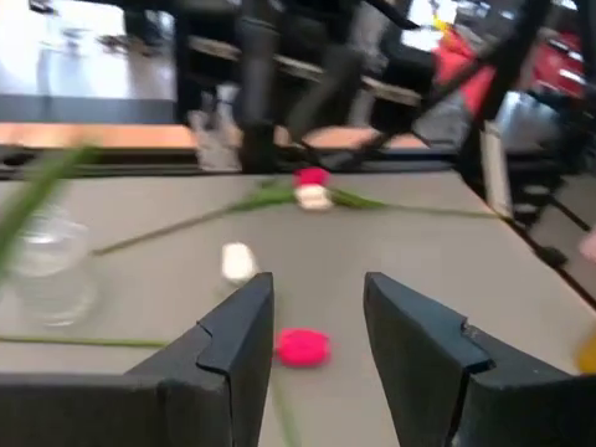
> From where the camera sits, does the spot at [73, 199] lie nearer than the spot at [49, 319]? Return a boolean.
False
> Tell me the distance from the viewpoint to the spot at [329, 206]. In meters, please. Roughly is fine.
0.55m.
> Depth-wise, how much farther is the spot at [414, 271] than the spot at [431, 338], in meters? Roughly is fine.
0.42m.
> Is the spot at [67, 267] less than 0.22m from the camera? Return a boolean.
False
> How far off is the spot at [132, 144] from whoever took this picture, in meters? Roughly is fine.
0.58m.
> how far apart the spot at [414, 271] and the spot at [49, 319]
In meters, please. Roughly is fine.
0.39m.
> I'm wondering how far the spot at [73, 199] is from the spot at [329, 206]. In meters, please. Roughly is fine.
0.32m.
